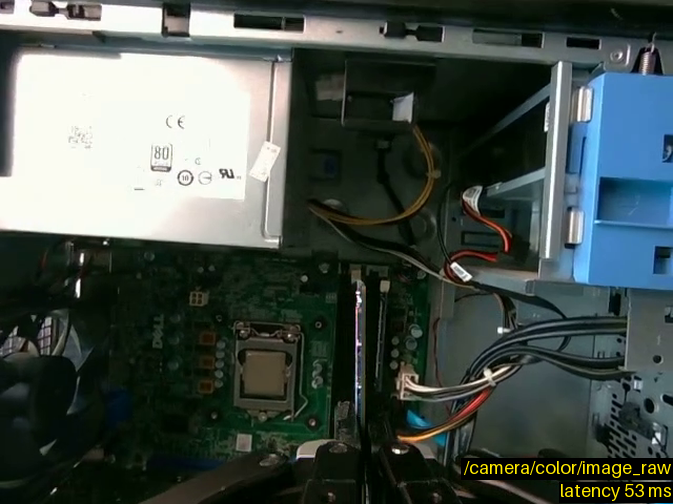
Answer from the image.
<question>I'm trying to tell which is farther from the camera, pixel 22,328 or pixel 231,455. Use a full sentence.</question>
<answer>In this photo, of pixel 22,328 and pixel 231,455, the more distant one is pixel 231,455.</answer>
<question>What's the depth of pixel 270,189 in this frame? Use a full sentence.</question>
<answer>Pixel 270,189 appears at a camera distance of 169 millimetres.</answer>
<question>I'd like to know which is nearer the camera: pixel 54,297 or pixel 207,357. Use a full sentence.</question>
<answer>In the depth comparison of pixel 54,297 and pixel 207,357, the closer one is pixel 54,297.</answer>
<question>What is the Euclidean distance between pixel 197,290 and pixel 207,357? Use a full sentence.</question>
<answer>distance from pixel 197,290 to pixel 207,357 is roughly 51 millimetres</answer>
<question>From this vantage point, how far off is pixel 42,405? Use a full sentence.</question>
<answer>In this image, the depth of pixel 42,405 is roughly 208 millimetres.</answer>
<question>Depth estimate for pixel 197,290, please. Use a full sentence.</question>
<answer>Relative to the camera, pixel 197,290 sits at a depth of 313 millimetres.</answer>
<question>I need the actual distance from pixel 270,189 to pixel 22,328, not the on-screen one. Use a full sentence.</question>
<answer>distance from pixel 270,189 to pixel 22,328 is roughly 138 millimetres</answer>
